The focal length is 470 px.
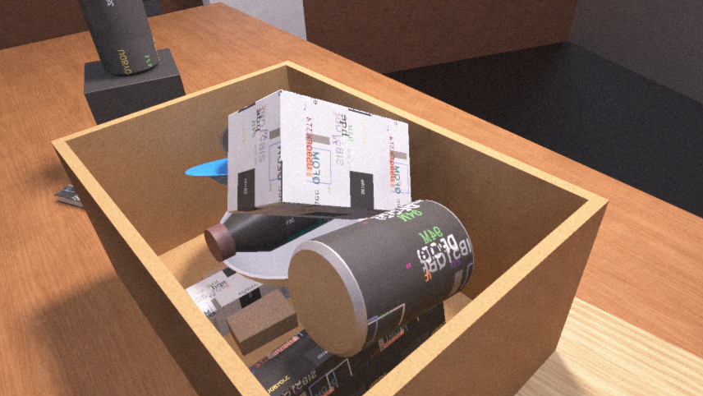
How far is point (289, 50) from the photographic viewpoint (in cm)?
107.3

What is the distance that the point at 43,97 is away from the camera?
92.8 cm

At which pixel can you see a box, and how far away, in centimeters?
[315,159], 32.1 centimeters

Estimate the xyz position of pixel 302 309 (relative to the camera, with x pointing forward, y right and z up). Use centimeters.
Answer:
(30.1, -3.1, -7.1)

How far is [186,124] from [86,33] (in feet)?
3.225

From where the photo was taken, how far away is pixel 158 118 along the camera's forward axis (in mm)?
472

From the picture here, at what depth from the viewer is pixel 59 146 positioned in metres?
0.416

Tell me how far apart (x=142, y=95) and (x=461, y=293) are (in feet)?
1.461

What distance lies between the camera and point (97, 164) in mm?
452

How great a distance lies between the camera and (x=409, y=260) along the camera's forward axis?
0.285 meters

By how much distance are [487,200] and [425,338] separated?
0.414 feet

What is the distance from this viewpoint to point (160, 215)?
52.1cm

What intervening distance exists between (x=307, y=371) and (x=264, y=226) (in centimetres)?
12.9

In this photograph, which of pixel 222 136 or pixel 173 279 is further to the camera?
pixel 222 136

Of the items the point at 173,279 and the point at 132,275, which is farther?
the point at 132,275

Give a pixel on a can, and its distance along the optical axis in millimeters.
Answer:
(378, 274), 268 millimeters

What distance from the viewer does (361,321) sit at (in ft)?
0.853

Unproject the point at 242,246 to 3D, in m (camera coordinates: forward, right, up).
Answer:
(0.393, -0.090, -0.040)

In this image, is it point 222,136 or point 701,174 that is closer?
point 222,136
